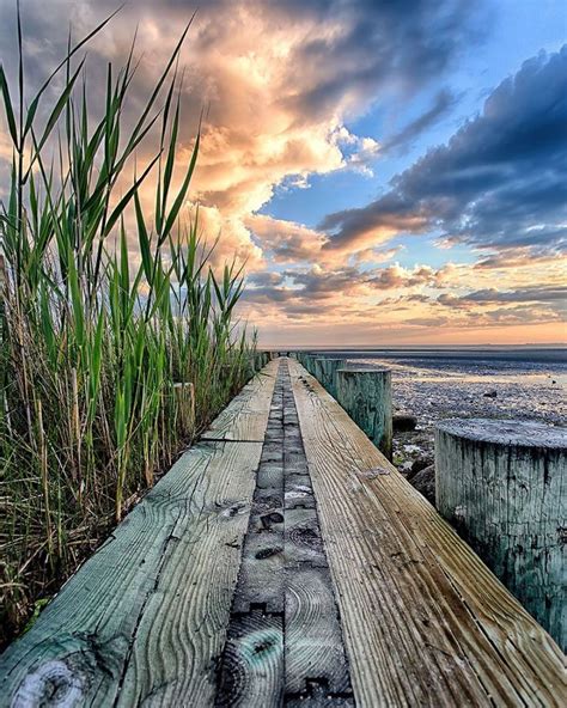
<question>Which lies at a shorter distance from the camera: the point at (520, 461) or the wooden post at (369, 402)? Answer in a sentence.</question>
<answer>Of the two, the point at (520, 461) and the wooden post at (369, 402), the one nearest the camera is the point at (520, 461).</answer>
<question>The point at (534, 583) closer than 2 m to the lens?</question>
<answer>Yes</answer>
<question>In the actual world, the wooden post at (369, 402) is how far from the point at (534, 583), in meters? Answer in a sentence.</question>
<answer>Measured in 3D, the distance from the wooden post at (369, 402) to the point at (534, 583) is 1.33 m.</answer>
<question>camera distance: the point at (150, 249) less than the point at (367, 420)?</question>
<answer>Yes</answer>
